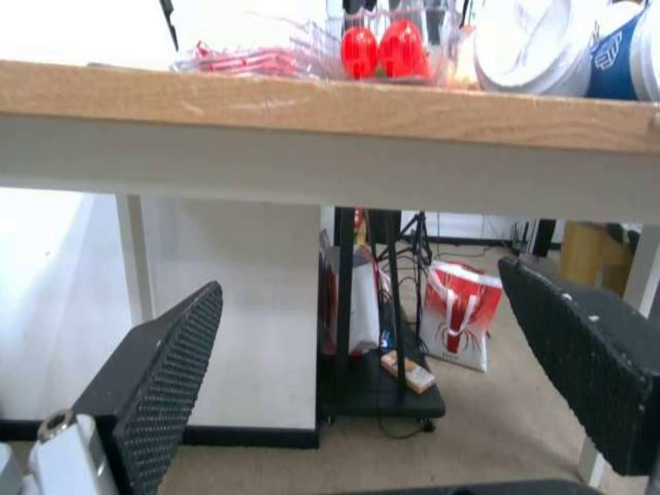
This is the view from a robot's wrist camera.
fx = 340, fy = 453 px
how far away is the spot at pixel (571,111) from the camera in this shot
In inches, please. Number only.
7.0

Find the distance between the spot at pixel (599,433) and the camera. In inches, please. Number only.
3.0

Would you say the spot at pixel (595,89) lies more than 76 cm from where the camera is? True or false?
false

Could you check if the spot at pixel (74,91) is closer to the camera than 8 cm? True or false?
false

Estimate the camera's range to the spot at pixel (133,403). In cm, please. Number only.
7.0

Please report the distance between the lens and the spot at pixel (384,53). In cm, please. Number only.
20.3

